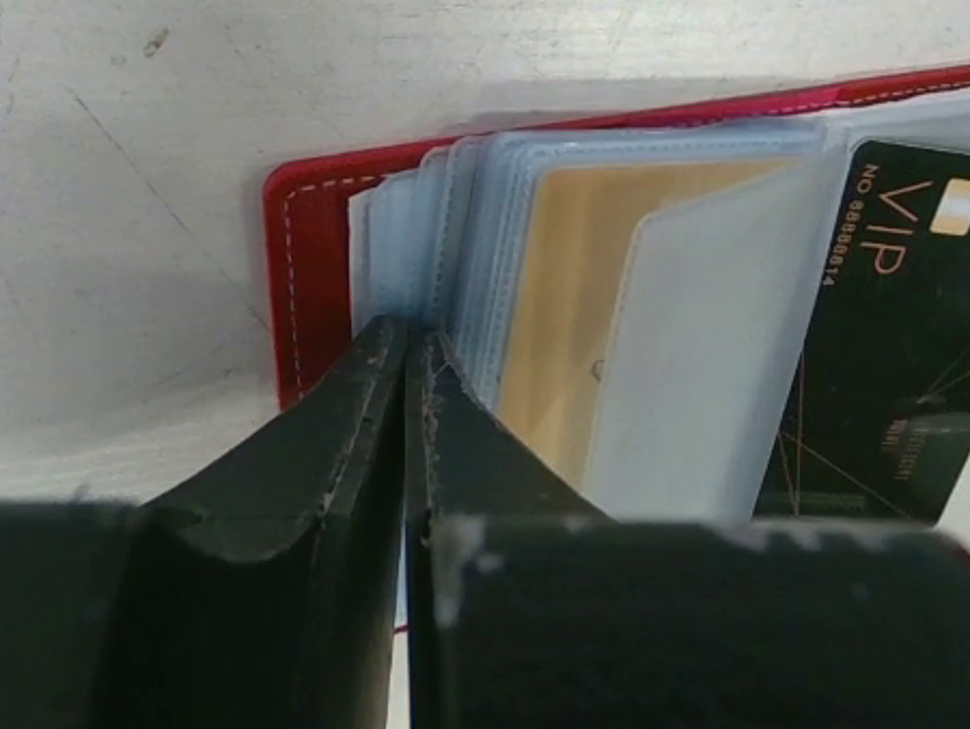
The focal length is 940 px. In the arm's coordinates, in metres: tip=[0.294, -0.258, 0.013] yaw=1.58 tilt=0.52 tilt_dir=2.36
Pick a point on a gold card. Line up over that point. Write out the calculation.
Gold card: pixel (574, 274)
Going straight down, the gripper lands at: (392, 319)
Error right in the picture: about 0.028 m
Error up in the picture: about 0.007 m
Picture right, in the arm's axes = (cos(yaw), sin(yaw)) = (cos(1.58), sin(1.58)) = (-0.009, 1.000)
Picture up, in the arm's axes = (-sin(yaw), cos(yaw)) = (-1.000, -0.009)
Move = error right * picture right + error up * picture up = 0.028 * (-0.009, 1.000) + 0.007 * (-1.000, -0.009) = (-0.007, 0.028) m
Goal = tip + move = (0.294, -0.258) + (-0.007, 0.028) = (0.287, -0.230) m
Distance to move = sqrt((-0.007)^2 + 0.028^2) = 0.029 m
Lined up to begin with (within 0.02 m)? 0.029 >= 0.02, so no
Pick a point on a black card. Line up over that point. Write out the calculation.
Black card: pixel (908, 331)
Going straight down, the gripper lands at: (392, 319)
Error right in the picture: about 0.105 m
Error up in the picture: about -0.022 m
Picture right, in the arm's axes = (cos(yaw), sin(yaw)) = (cos(1.58), sin(1.58)) = (-0.009, 1.000)
Picture up, in the arm's axes = (-sin(yaw), cos(yaw)) = (-1.000, -0.009)
Move = error right * picture right + error up * picture up = 0.105 * (-0.009, 1.000) + (-0.022) * (-1.000, -0.009) = (0.021, 0.105) m
Goal = tip + move = (0.294, -0.258) + (0.021, 0.105) = (0.315, -0.153) m
Distance to move = sqrt(0.021^2 + 0.105^2) = 0.107 m
Lined up to begin with (within 0.02 m)? 0.107 >= 0.02, so no
